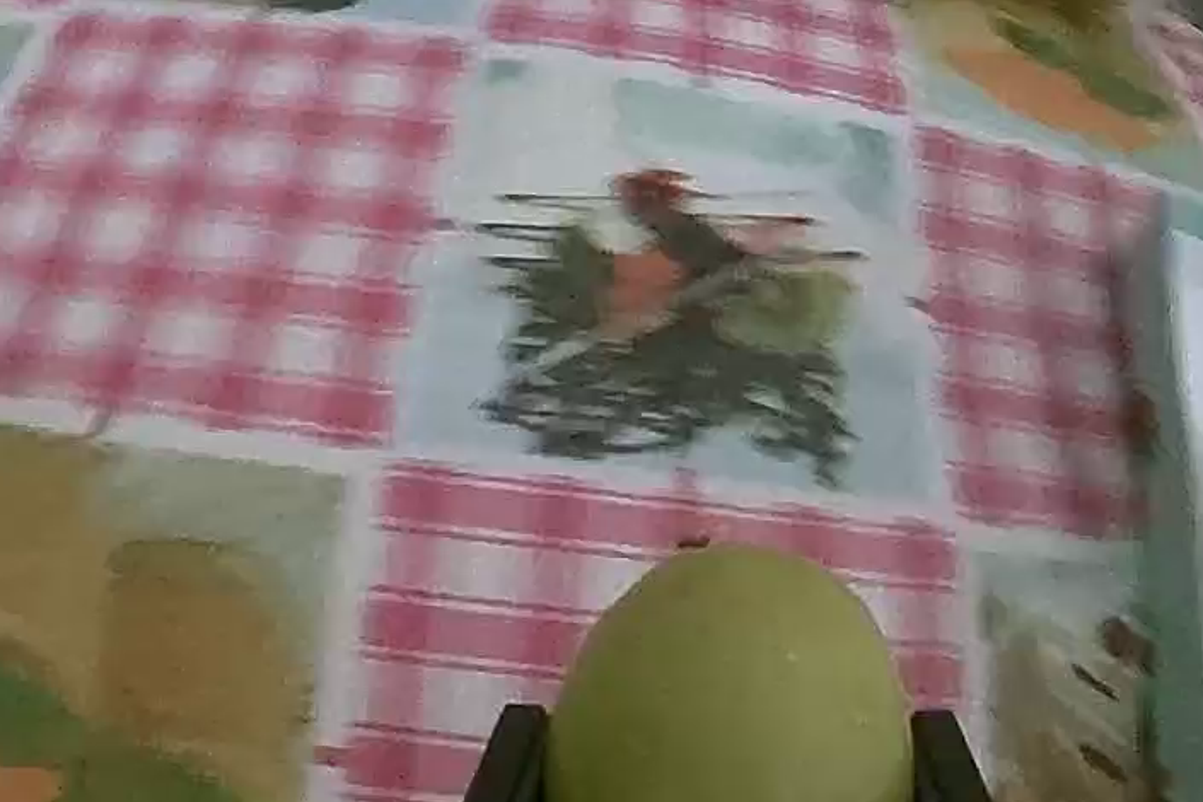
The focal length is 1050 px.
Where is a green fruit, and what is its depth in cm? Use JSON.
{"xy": [729, 755], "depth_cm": 8.9}
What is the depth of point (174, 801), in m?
0.16
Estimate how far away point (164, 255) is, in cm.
21.5
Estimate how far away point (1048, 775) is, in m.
0.21
